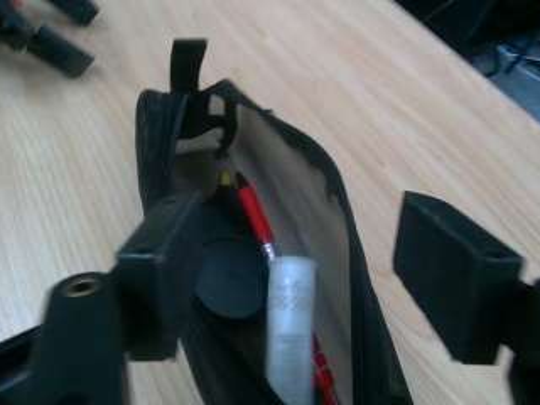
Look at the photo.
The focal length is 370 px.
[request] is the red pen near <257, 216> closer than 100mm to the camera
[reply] No
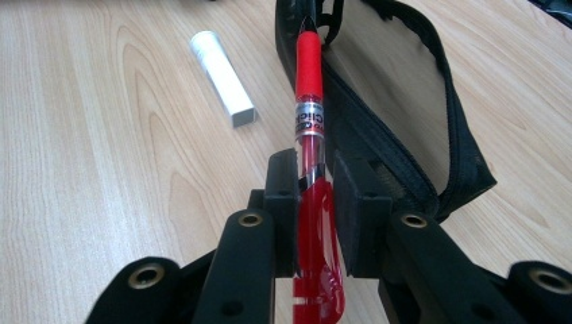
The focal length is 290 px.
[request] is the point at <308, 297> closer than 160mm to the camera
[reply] Yes
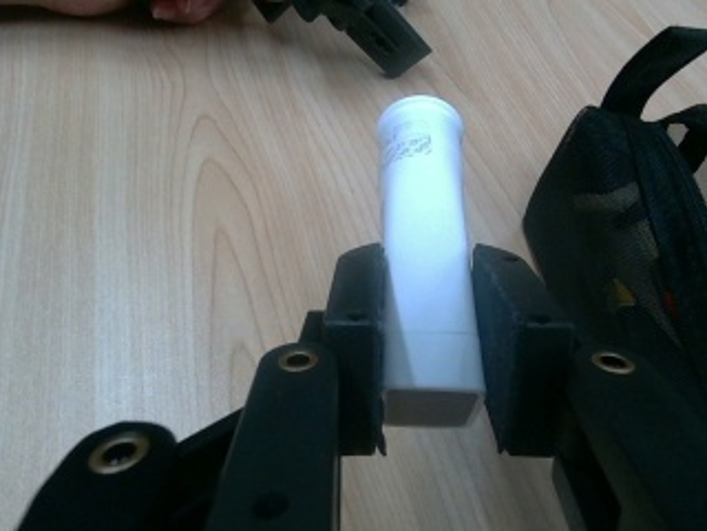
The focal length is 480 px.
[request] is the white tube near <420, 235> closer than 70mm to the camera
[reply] No
